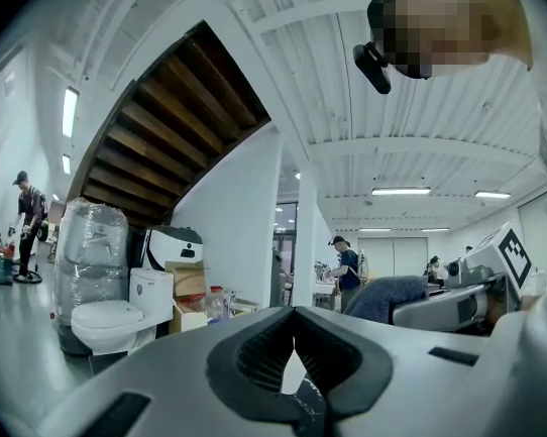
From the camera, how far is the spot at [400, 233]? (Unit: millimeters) Roughly 4061 millimeters.
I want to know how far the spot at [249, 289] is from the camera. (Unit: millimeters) Roughly 1295 millimeters.
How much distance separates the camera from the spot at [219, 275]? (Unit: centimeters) Roughly 145.6 centimeters.
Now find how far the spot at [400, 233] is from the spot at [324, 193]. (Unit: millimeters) Roughly 3183 millimeters.
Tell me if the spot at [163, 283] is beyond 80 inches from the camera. No.
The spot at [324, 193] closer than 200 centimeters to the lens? No.
